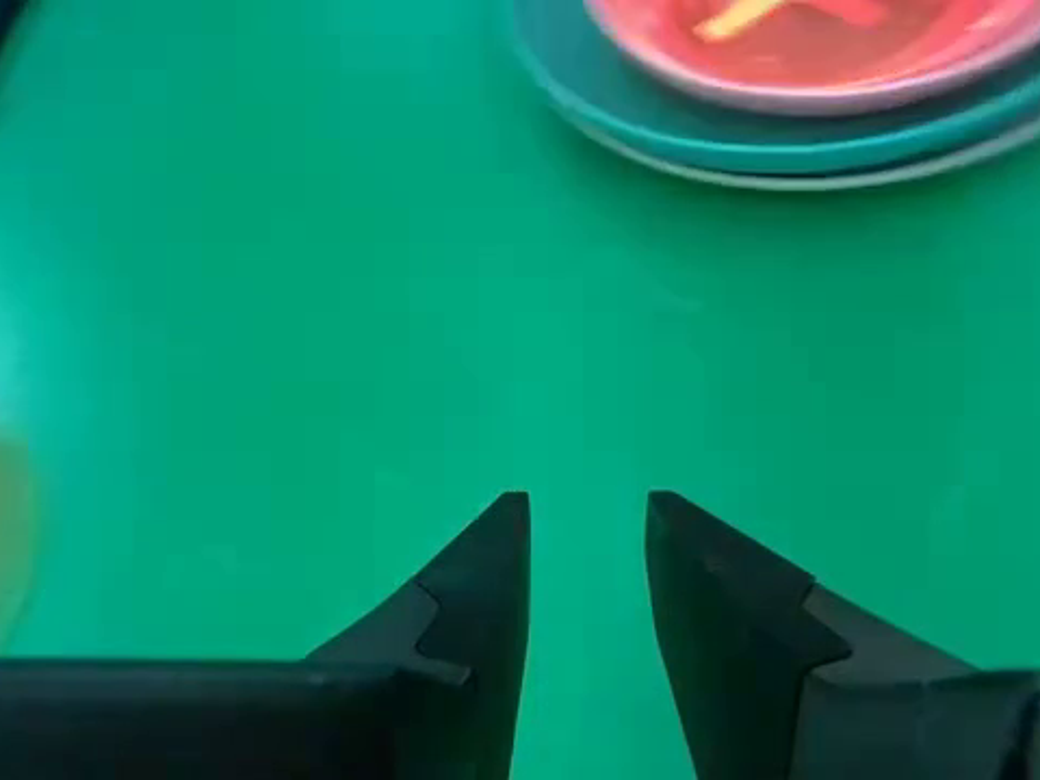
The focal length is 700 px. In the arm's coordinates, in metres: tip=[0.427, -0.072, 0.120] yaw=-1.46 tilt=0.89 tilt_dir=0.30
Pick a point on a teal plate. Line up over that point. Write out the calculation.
Teal plate: pixel (694, 133)
Going straight down, the gripper lands at: (644, 650)
Error right in the picture ≈ 0.037 m
Error up in the picture ≈ 0.182 m
Picture right, in the arm's axes = (cos(yaw), sin(yaw)) = (cos(-1.46), sin(-1.46)) = (0.111, -0.994)
Picture up, in the arm's axes = (-sin(yaw), cos(yaw)) = (0.994, 0.111)
Move = error right · picture right + error up · picture up = 0.037 · (0.111, -0.994) + 0.182 · (0.994, 0.111) = (0.185, -0.017) m
New position = tip + move = (0.427, -0.072) + (0.185, -0.017) = (0.612, -0.089) m
Length of the move = √(0.185² + (-0.017)²) = 0.186 m
Already lined up (within 0.02 m)? 0.186 ≥ 0.02, so no
